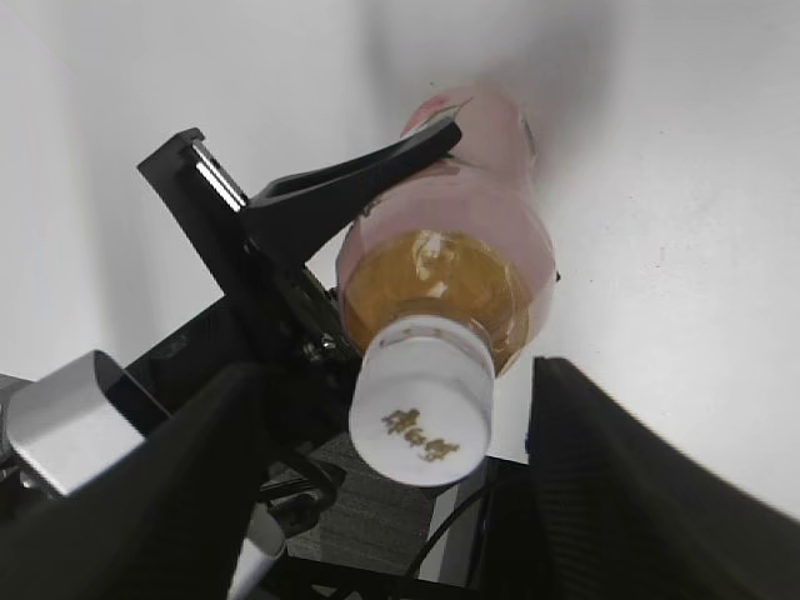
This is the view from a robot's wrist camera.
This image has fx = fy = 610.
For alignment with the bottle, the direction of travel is right.
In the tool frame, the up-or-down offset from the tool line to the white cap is 11 mm down.
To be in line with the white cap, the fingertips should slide 5 mm right.
